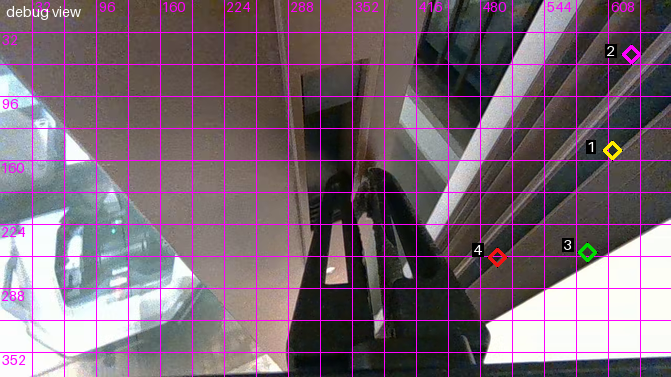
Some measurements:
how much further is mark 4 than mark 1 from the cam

Around 0.146 metres

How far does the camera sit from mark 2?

Around 0.183 metres

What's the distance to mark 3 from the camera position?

Around 0.272 metres

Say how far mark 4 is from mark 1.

Around 0.176 metres

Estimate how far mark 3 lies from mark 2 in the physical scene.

Around 0.160 metres

